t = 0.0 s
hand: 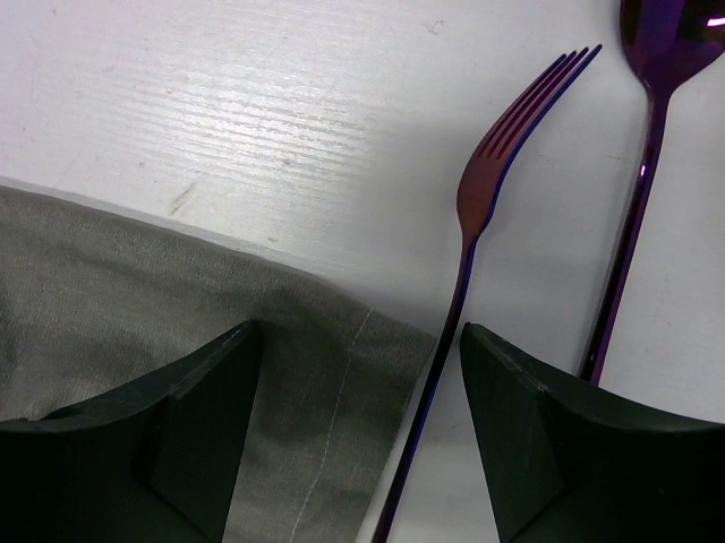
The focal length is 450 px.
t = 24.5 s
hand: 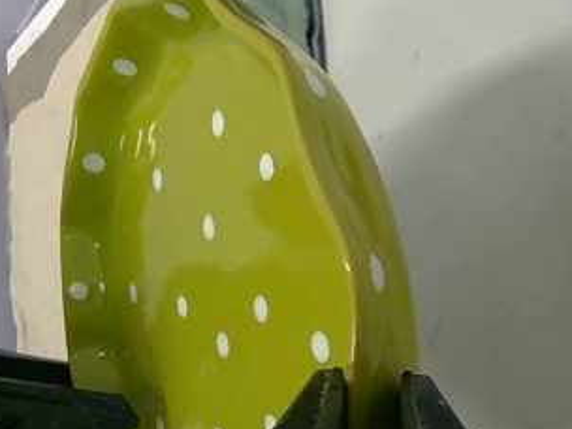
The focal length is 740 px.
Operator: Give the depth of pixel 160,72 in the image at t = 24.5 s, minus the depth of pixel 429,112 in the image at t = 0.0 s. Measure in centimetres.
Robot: 10.2 cm
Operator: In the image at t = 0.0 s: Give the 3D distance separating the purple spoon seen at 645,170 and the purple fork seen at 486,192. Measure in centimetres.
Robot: Approximately 4.9 cm
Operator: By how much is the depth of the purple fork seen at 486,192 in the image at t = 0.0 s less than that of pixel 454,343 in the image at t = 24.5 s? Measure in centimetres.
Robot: 15.0 cm
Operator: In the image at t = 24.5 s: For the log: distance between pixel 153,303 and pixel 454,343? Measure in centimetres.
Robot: Approximately 11.8 cm
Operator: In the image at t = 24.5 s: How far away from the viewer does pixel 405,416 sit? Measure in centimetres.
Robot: Approximately 11.3 cm
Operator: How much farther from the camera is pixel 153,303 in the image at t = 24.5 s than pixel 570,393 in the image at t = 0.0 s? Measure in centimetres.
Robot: 17.3 cm
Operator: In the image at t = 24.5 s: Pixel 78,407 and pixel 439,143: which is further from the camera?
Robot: Pixel 439,143
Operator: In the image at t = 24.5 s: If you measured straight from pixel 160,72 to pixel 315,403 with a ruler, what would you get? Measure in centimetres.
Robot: Approximately 14.7 cm
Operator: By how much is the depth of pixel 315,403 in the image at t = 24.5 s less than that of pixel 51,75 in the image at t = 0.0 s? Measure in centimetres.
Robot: 2.0 cm
